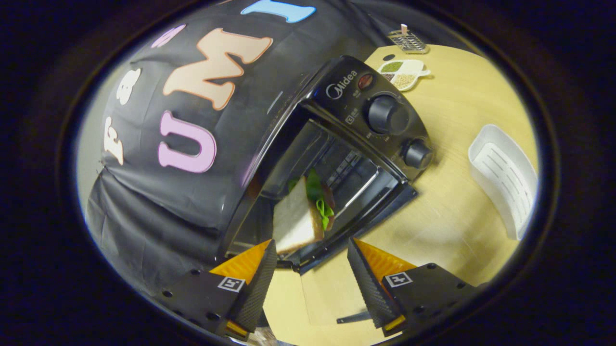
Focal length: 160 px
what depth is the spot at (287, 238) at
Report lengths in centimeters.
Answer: That's 20 cm.
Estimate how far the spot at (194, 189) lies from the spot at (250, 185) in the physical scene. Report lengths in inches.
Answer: About 30 in, straight-line.
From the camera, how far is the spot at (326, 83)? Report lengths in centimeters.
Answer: That's 9 cm.
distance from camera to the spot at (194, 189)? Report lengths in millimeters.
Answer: 645 mm, roughly.
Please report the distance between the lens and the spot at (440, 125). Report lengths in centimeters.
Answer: Depth: 18 cm.
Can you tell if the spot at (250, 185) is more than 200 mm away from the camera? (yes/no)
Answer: no
